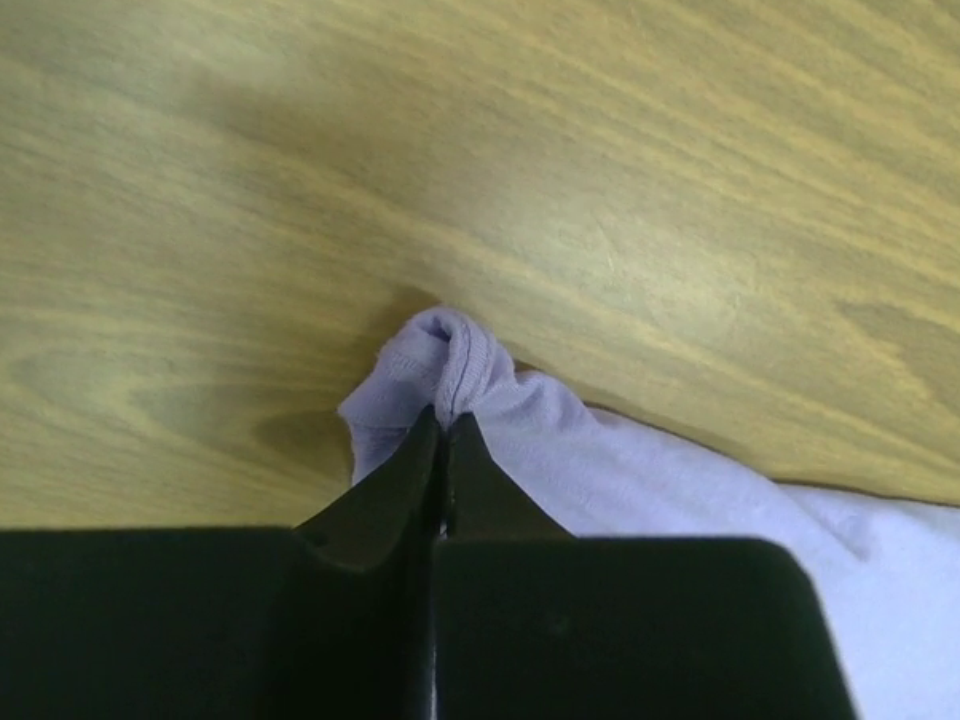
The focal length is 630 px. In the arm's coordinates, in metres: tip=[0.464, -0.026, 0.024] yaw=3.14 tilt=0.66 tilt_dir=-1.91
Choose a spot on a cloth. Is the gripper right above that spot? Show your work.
Cloth: at (892, 567)
Going straight down, the gripper lands at: (441, 414)
Offset right in the picture ~ 0.151 m
Offset up in the picture ~ -0.069 m
Picture right, in the arm's axes = (cos(yaw), sin(yaw)) = (cos(3.14), sin(3.14)) = (-1.000, 0.002)
Picture up, in the arm's axes = (-sin(yaw), cos(yaw)) = (-0.002, -1.000)
Move = offset right * picture right + offset up * picture up = 0.151 * (-1.000, 0.002) + (-0.069) * (-0.002, -1.000) = (-0.151, 0.069) m
New position = tip + move = (0.464, -0.026) + (-0.151, 0.069) = (0.313, 0.043) m
Length of the move = sqrt((-0.151)**2 + 0.069**2) = 0.166 m
Lined up (within 0.02 m)? 0.166 >= 0.02, so no
